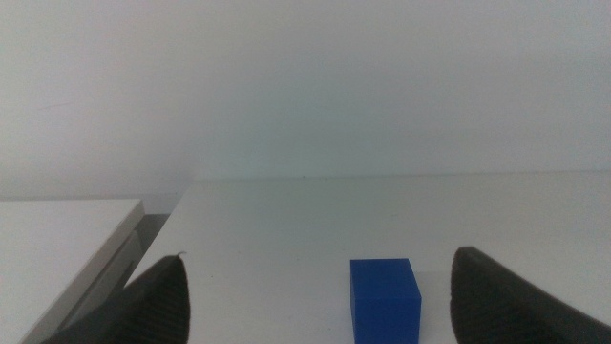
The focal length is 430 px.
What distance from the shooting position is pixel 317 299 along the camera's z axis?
1.321 feet

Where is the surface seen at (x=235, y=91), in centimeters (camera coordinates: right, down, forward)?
(-9.7, -11.2, 59.9)

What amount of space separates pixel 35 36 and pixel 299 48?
0.35 m

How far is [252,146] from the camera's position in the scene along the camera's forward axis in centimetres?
63.2

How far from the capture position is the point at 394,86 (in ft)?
1.93

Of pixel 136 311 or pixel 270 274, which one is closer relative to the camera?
pixel 136 311

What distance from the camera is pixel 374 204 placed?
563 mm

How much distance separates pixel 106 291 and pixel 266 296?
8.64 inches

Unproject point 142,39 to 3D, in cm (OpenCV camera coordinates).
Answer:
(-21.5, -17.6, 57.6)

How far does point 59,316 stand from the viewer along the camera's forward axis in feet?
1.37

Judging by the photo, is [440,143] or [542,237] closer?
[542,237]

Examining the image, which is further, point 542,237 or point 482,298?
point 542,237

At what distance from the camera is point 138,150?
643 millimetres

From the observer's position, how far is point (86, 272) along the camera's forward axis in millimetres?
471

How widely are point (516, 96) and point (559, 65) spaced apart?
6.3 centimetres

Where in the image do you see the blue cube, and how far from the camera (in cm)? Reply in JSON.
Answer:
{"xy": [384, 298], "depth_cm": 31.6}

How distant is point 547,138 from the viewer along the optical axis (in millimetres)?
606

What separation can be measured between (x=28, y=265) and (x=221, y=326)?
0.25 meters
